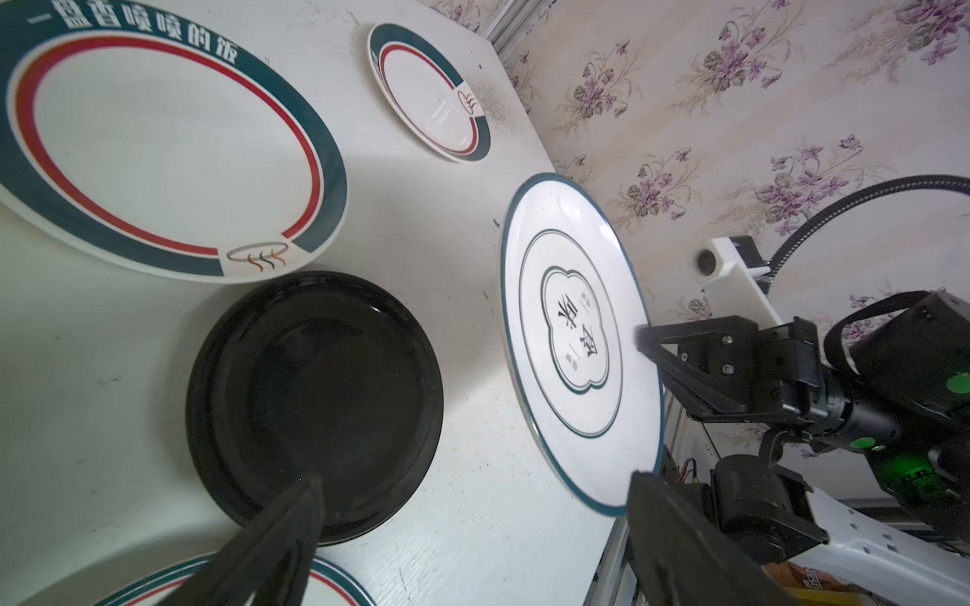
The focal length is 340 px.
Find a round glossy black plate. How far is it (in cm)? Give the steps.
Position in the image: (314, 404)
Edge pixels: (191, 374), (439, 435)
Apparent size = √((439 - 191)² + (435 - 374)²) = 255 px
True size ≈ 14.8 cm
Depth = focal length × true size / apparent size = 340 × 14.8 / 255 = 19.7 cm
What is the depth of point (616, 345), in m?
0.236
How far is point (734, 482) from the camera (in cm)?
35.8
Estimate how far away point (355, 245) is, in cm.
27.6
